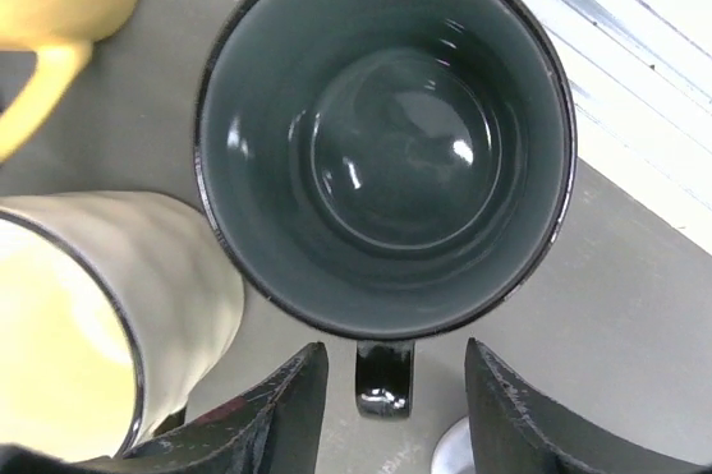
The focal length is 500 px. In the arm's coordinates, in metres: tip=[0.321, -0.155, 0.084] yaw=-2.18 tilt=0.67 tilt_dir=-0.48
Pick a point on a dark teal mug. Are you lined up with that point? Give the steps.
Dark teal mug: at (384, 153)
Going straight down, the gripper lands at: (396, 353)
Error right in the image ≈ -0.007 m
Error up in the image ≈ 0.059 m
Image right, in the arm's axes = (cos(yaw), sin(yaw)) = (cos(-2.18), sin(-2.18)) = (-0.572, -0.820)
Image up, in the arm's axes = (-sin(yaw), cos(yaw)) = (0.820, -0.572)
Move = error right × image right + error up × image up = -0.007 × (-0.572, -0.820) + 0.059 × (0.820, -0.572) = (0.052, -0.028) m
Target = tip + move = (0.321, -0.155) + (0.052, -0.028) = (0.373, -0.183) m
Length of the move = √(0.052² + (-0.028)²) = 0.059 m
Lined up (within 0.02 m)? 0.059 ≥ 0.02, so no
